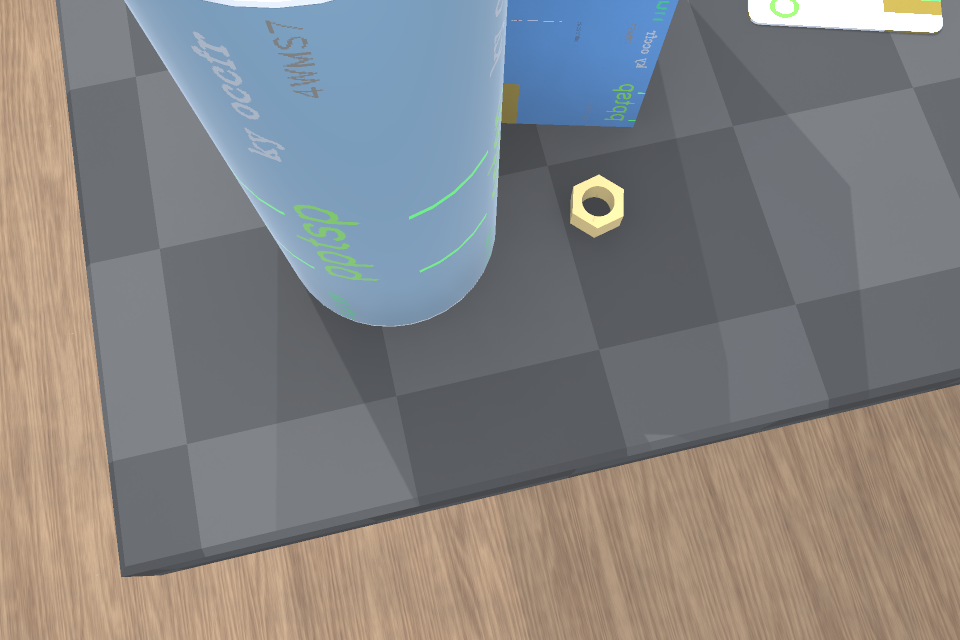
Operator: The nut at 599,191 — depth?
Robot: The camera sees the nut at 599,191 at a depth of 219 millimeters.
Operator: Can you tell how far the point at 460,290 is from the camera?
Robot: Relative to the camera, the point at 460,290 sits at a depth of 203 millimeters.
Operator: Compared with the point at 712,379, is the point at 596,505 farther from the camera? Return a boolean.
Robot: True
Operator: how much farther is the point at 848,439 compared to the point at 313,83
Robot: Behind the point at 313,83, at a greater camera distance, sits the point at 848,439, by 1034 millimeters.
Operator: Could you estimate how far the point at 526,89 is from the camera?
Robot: From the look of it, the point at 526,89 is 211 millimeters from the camera.
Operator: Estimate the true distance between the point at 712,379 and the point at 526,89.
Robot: A straight line from the point at 712,379 to the point at 526,89 would be 85 millimeters long.
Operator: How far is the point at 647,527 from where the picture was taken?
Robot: From the lens, the point at 647,527 is about 1105 millimeters away.
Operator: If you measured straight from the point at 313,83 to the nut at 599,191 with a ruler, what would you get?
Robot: The vector from the point at 313,83 to the nut at 599,191 has a length of 127 millimeters.
